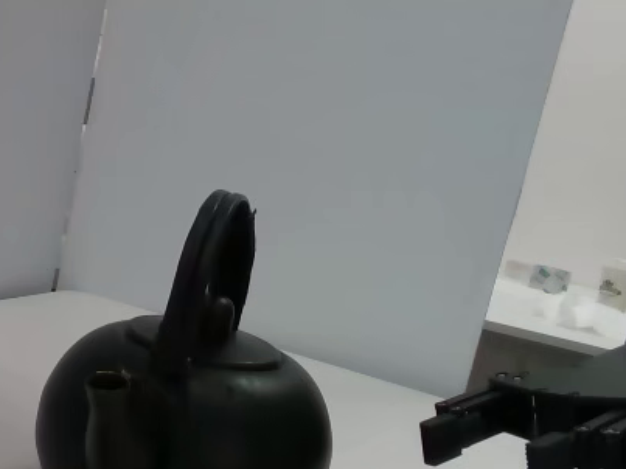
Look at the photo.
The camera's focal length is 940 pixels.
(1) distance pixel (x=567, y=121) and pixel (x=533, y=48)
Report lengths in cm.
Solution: Approx. 163.7 centimetres.
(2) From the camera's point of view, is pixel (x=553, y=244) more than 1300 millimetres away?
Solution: Yes.
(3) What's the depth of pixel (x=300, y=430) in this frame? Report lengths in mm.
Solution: Approx. 396 millimetres.
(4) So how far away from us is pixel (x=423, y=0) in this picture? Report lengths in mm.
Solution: Approx. 811 millimetres.
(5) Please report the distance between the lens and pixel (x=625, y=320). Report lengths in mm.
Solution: Approx. 2017 millimetres.
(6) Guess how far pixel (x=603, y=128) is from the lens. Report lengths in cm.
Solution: Approx. 235.3 centimetres.
